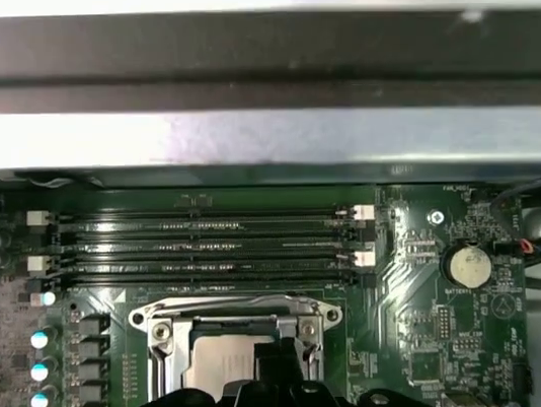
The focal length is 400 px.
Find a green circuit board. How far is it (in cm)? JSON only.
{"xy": [416, 361], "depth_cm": 19.4}
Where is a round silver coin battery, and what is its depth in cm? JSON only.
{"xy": [466, 266], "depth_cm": 19.0}
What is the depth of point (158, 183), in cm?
19.5
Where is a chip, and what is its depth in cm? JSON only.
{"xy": [219, 370], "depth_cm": 18.6}
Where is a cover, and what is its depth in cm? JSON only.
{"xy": [235, 316], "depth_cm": 19.2}
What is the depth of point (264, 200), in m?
0.195
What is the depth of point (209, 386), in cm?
18.5
